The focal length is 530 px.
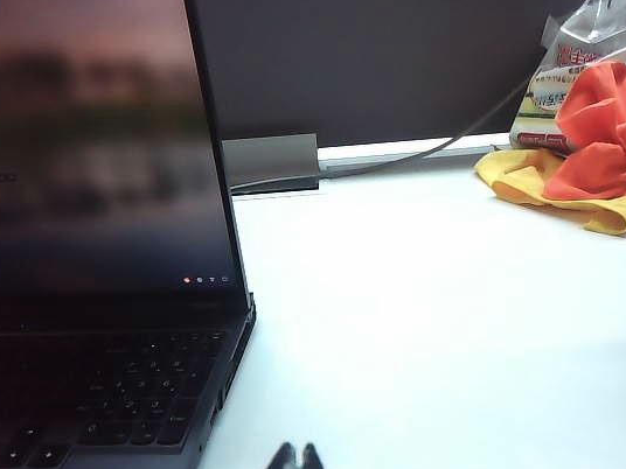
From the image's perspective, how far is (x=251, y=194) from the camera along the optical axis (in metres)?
0.72

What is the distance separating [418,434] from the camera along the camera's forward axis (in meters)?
0.31

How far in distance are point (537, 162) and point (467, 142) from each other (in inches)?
6.17

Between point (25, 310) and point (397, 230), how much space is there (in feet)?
1.16

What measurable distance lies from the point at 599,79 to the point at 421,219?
0.26 metres

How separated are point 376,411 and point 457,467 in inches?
2.42

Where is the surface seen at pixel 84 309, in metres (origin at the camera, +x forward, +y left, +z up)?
(0.431, 0.179, -0.059)

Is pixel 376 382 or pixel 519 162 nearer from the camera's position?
pixel 376 382

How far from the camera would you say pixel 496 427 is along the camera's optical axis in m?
0.31

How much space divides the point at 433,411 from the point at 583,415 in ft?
0.29

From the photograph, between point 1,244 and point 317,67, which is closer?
point 1,244

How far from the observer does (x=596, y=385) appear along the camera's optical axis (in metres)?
0.33

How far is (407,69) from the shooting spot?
75.6 centimetres

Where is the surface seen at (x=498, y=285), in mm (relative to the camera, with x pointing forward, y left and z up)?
(448, -159, -44)

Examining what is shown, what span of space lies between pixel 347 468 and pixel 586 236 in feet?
1.17

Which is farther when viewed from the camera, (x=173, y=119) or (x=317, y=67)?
(x=317, y=67)

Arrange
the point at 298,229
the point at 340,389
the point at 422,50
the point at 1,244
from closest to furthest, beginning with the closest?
the point at 340,389 → the point at 1,244 → the point at 298,229 → the point at 422,50

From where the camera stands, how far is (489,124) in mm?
787

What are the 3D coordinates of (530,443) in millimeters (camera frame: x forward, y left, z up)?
(292, -122, -118)

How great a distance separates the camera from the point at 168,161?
370 millimetres

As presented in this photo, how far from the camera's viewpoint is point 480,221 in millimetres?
573

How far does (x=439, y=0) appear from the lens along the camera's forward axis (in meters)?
0.71

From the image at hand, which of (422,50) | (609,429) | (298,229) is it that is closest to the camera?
(609,429)
